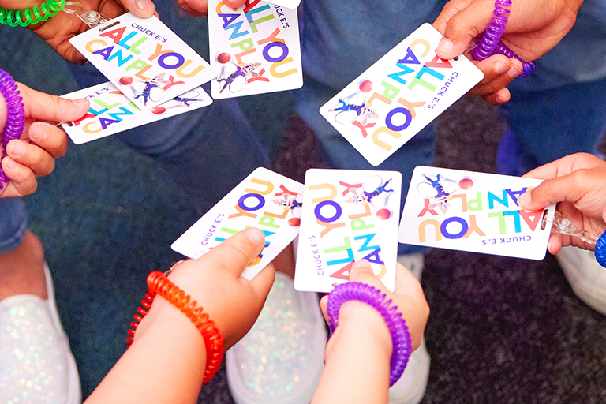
- Find the true width of the red coil bracelet at [189, 311]. Roughly is fine. Say it as you would aloud.
- Five centimetres
- Find the true width of the white plastic card at [399, 95]. Roughly is fine. Say it as you would aloud.
- Five centimetres
- Along its longest axis, how long is the white plastic card at [399, 95]? Roughly is fine. Say it as you would aloud.
- Nine centimetres
- Pick the farther one: the white plastic card at [399, 95] or the red coil bracelet at [189, 311].
- The white plastic card
